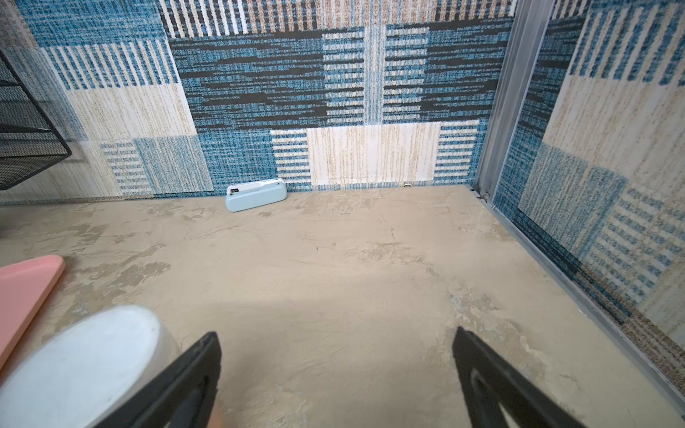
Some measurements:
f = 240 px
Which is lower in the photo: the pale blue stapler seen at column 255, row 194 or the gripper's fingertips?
the gripper's fingertips
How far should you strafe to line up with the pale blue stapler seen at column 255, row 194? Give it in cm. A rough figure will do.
left: 15
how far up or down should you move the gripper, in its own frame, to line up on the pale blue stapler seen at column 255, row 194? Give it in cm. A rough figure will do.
down: 8
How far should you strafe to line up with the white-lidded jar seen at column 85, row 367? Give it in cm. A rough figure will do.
left: 11
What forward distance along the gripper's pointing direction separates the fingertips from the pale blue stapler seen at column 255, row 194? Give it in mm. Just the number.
333
